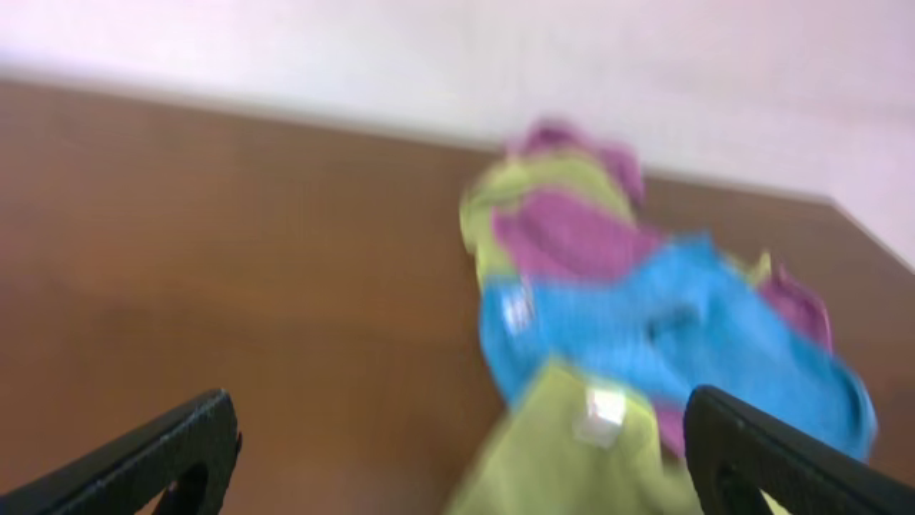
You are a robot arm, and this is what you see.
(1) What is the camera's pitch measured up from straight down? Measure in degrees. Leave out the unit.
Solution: 51
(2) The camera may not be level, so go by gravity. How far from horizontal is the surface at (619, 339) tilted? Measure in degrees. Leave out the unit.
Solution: 7
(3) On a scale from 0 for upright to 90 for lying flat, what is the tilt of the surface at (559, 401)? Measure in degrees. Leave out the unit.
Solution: 63
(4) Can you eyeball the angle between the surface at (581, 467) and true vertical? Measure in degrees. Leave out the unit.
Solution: 69
